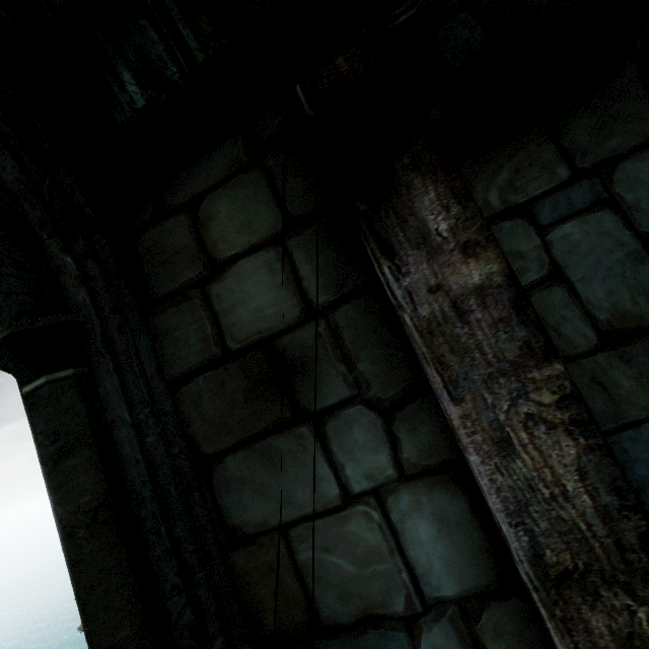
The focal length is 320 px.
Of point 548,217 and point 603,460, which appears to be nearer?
point 603,460

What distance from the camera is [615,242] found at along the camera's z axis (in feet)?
4.35

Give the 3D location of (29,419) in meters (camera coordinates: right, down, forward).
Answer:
(-1.06, 0.34, 1.17)

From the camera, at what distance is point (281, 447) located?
110 cm

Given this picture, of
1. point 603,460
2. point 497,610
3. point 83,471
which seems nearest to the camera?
point 603,460

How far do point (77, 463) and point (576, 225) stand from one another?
2.06 meters

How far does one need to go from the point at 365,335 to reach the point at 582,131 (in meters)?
1.33

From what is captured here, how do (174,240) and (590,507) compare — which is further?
(174,240)

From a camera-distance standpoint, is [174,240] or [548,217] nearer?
[174,240]

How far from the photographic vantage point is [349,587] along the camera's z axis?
40.2 inches

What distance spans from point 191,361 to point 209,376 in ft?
0.31

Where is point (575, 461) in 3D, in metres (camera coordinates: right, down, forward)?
(0.66, 0.36, 0.85)

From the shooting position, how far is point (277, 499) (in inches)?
43.0

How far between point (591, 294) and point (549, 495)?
0.90 metres

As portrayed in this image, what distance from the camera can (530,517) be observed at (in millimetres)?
875

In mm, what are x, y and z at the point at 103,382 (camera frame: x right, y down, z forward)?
(-741, 196, 1091)

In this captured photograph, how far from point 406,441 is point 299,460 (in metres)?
0.36

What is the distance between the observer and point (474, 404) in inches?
36.4

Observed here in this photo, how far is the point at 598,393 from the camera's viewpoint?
4.32 feet

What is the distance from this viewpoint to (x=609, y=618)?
82 cm

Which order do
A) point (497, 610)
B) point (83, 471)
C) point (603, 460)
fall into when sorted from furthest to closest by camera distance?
point (83, 471) > point (497, 610) > point (603, 460)

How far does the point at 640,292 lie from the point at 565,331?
1.00 feet

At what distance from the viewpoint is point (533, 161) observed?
4.66 ft
